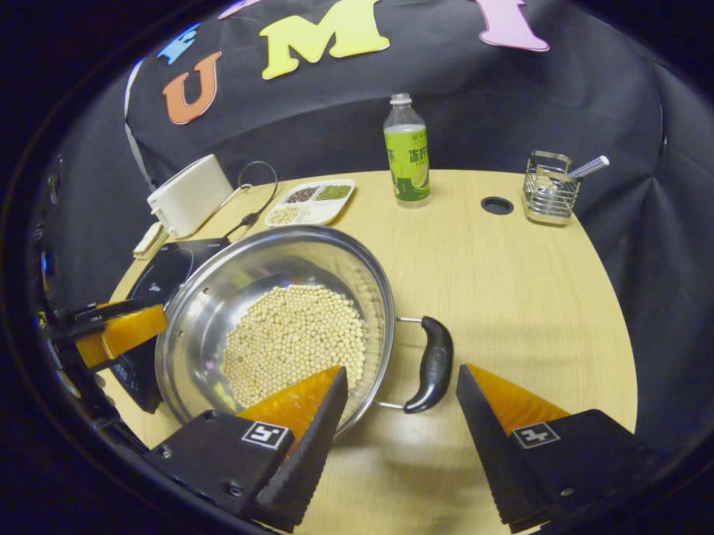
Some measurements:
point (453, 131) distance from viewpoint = 0.499 m
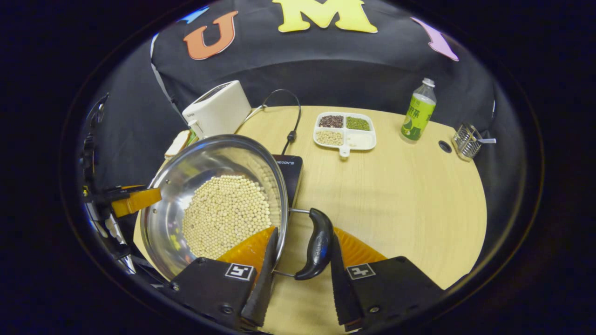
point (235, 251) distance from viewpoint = 0.087 m
